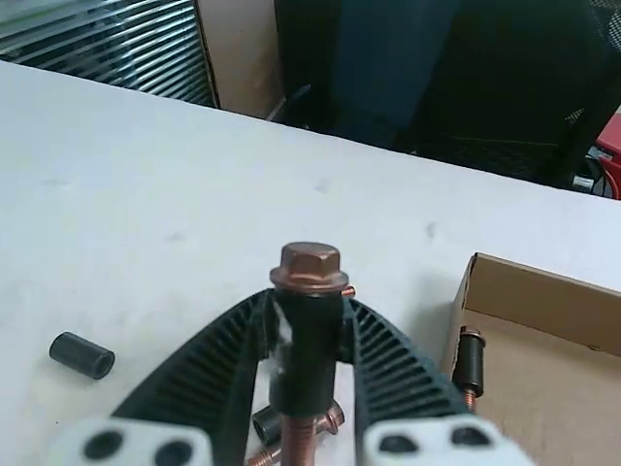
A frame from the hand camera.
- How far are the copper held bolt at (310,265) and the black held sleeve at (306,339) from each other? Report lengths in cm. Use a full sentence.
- The estimated distance from the black held sleeve at (306,339) to the copper held bolt at (310,265) is 2.0 cm.
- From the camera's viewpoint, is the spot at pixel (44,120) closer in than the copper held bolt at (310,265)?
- Nope.
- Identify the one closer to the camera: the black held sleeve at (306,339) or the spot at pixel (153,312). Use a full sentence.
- In the depth comparison of the black held sleeve at (306,339) and the spot at pixel (153,312), the closer one is the black held sleeve at (306,339).
